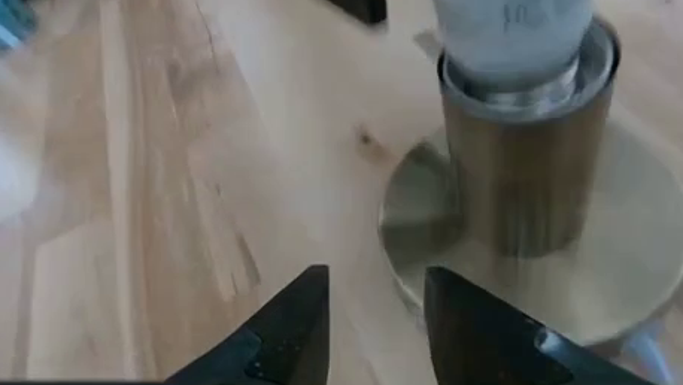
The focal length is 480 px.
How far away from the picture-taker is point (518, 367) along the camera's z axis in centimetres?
6.4

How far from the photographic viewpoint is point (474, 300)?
0.086m

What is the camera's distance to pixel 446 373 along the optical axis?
0.090 metres

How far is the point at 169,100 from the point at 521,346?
266 millimetres

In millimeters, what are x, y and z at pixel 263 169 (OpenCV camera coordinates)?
(-37, -11, 230)

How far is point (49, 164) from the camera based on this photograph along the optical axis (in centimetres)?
28.2

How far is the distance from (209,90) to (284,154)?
0.083m

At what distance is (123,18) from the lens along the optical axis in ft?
1.237

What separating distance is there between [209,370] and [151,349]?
5.65 inches

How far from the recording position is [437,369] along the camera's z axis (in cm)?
9.6

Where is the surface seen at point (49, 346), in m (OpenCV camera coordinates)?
(-0.123, 0.065, 0.199)

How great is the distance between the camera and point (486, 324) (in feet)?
0.250

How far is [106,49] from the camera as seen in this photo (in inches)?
13.86

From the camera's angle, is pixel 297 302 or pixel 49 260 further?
pixel 49 260

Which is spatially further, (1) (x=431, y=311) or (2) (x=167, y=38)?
(2) (x=167, y=38)

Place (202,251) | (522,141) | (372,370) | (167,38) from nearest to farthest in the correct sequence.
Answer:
(522,141)
(372,370)
(202,251)
(167,38)

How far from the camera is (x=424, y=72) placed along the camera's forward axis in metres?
0.240

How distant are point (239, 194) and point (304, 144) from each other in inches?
1.56

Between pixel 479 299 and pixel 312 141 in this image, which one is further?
pixel 312 141

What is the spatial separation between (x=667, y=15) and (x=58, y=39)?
41.5 cm

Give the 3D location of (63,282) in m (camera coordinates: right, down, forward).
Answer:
(-0.129, 0.042, 0.220)

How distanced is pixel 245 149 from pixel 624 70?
0.174 metres

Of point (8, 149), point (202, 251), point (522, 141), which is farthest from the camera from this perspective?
point (8, 149)
